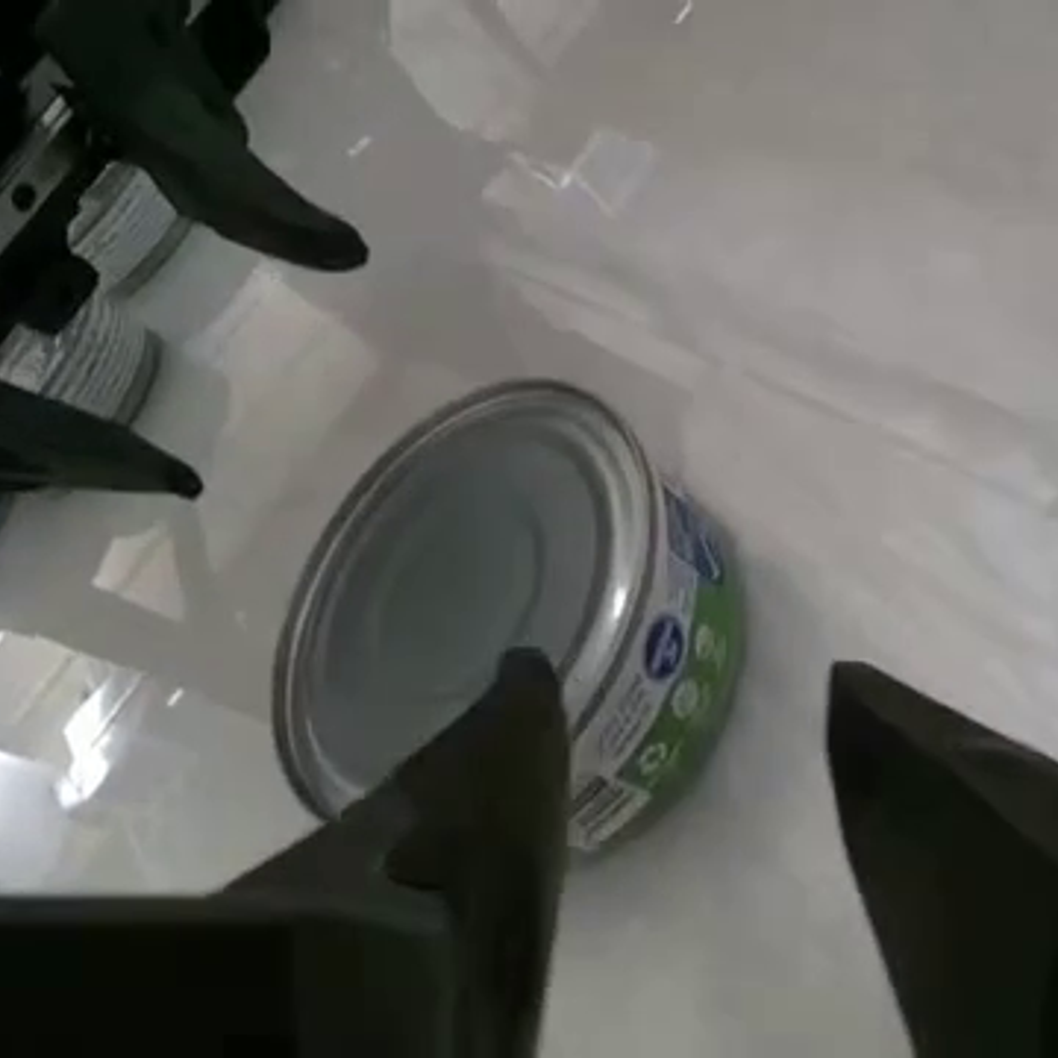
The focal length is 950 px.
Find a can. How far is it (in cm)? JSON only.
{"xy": [512, 539], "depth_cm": 15.4}
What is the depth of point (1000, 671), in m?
0.14
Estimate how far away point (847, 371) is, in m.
0.18
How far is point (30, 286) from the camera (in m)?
0.23
